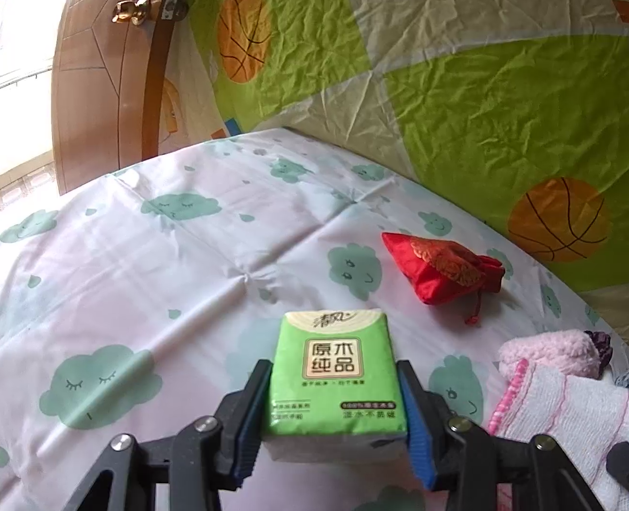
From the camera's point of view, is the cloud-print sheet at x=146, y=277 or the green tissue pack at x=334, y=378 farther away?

the cloud-print sheet

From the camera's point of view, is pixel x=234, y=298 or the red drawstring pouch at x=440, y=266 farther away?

the red drawstring pouch at x=440, y=266

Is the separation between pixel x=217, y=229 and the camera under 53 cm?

yes

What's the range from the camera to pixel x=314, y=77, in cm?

approx. 37.8 cm

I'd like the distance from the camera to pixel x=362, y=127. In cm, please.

approx. 39.2 cm

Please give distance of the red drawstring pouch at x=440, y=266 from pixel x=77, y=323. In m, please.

approx. 0.242 m

